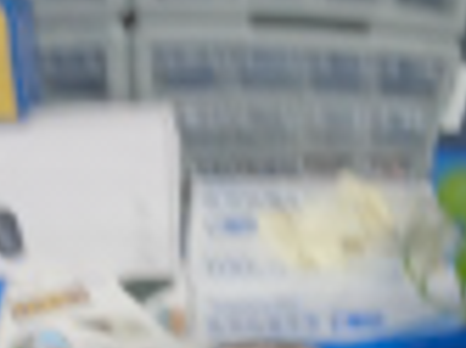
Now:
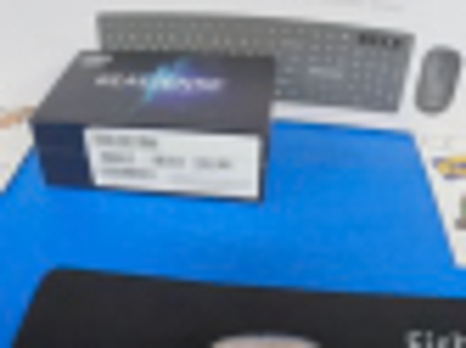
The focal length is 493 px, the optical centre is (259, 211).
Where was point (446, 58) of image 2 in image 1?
[1, 216]
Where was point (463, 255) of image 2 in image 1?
out of view
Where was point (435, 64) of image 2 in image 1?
out of view
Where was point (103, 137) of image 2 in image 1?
out of view
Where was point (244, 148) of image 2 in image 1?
out of view
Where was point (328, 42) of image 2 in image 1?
out of view
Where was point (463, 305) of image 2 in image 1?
out of view
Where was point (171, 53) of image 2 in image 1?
out of view
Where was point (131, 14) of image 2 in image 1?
out of view
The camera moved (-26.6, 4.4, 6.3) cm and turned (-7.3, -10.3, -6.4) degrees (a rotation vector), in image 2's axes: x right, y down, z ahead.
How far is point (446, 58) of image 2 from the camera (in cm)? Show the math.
In image 1: (1, 216)
Lens distortion: too large to triangulate
Depth ≈ 31.9 cm
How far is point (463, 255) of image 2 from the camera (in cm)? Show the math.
In image 1: out of view, so can't triangulate
Depth ≈ 27.5 cm
